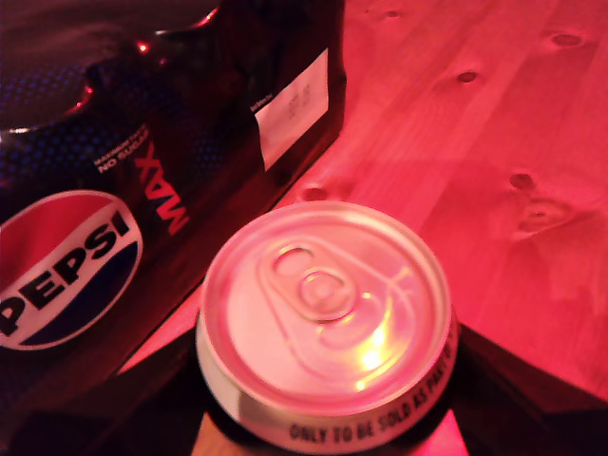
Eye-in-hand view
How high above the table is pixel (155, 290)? About 3.0 cm
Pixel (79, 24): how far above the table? About 12.1 cm
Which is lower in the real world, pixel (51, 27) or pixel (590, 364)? Pixel (590, 364)
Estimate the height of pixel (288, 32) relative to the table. About 9.6 cm
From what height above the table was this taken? About 20.5 cm
